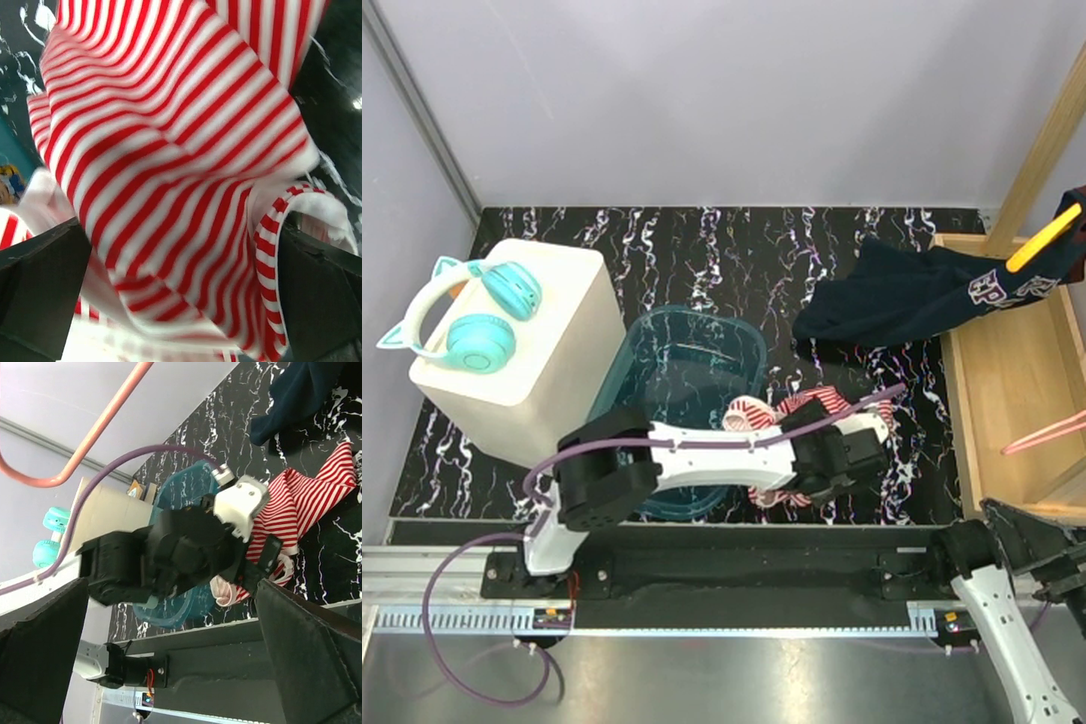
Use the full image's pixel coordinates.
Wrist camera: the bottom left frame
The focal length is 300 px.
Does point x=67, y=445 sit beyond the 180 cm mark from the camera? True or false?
false
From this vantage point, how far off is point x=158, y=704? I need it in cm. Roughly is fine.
Somewhere near 64 cm.
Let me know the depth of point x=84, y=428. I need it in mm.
Roughly 1050 mm from the viewpoint.
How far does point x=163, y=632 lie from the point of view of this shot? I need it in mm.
Point x=163, y=632 sits about 722 mm away.
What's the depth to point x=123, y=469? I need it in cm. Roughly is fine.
125 cm or so.
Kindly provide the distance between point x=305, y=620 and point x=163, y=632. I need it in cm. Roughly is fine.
It's about 66 cm.
